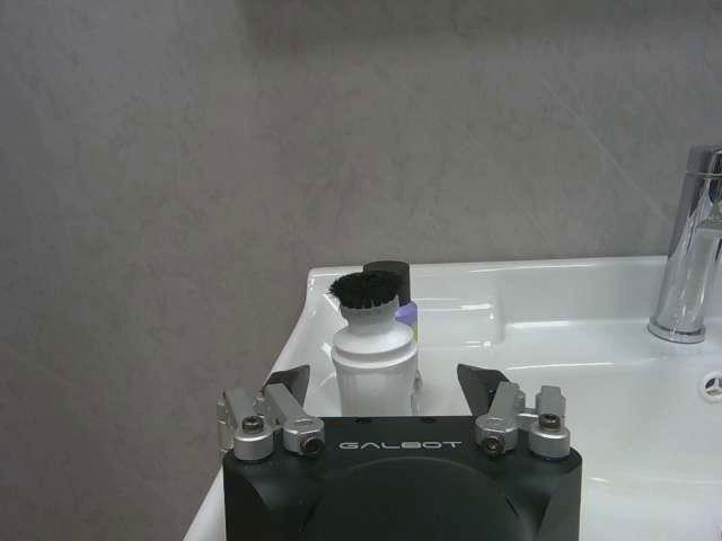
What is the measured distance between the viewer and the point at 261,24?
45.8cm

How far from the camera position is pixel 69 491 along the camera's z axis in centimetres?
66.2

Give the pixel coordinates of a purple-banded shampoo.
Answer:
(389, 295)

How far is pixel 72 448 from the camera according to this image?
0.638 m

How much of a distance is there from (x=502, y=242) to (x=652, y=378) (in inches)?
7.93

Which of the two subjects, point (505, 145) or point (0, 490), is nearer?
point (505, 145)

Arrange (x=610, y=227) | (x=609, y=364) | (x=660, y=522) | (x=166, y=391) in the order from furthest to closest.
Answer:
(x=166, y=391) → (x=610, y=227) → (x=609, y=364) → (x=660, y=522)

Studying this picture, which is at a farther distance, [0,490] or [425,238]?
[0,490]

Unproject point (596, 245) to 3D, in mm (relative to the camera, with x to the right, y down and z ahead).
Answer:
(268, -38, 508)

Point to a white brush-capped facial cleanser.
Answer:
[372, 358]

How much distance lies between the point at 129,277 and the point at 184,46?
28.2cm

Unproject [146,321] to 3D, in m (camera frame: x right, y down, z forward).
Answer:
(-0.282, 0.057, 0.575)

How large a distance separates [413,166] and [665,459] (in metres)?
0.372

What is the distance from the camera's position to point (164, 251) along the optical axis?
0.543 m

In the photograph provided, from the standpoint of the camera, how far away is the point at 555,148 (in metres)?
0.475

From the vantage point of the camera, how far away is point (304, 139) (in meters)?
0.492

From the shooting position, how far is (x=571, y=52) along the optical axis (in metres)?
0.443

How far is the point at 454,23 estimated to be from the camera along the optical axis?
44.2 cm

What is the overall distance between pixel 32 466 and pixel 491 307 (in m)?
0.695
